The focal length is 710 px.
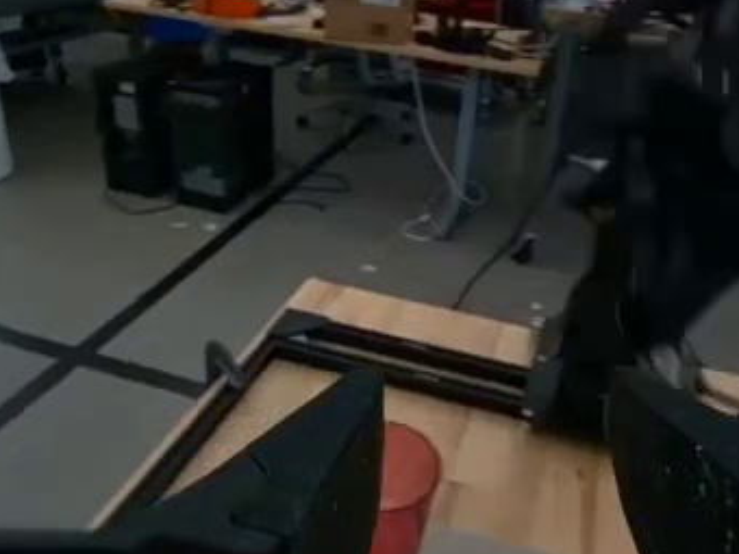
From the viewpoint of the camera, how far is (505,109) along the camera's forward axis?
477.4 cm

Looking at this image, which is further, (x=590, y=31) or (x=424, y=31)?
(x=424, y=31)

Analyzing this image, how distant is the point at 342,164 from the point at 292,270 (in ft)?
3.70

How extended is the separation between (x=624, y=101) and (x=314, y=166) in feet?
11.28

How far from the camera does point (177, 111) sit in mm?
3099

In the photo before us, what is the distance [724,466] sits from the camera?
69 millimetres

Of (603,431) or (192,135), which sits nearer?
(603,431)

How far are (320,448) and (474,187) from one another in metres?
3.50

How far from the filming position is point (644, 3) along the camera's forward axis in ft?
1.83

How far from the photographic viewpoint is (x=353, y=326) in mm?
911

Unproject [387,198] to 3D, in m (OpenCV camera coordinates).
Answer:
(0.098, -0.380, 3.441)

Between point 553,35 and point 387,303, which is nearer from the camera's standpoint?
point 387,303

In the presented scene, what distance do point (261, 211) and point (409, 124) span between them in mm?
1410

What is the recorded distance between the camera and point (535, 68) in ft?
8.61

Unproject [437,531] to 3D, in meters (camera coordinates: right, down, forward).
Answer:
(0.065, 0.237, 0.651)

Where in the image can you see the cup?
[394,515]

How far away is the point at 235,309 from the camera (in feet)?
8.38

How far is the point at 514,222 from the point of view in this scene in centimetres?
326.7
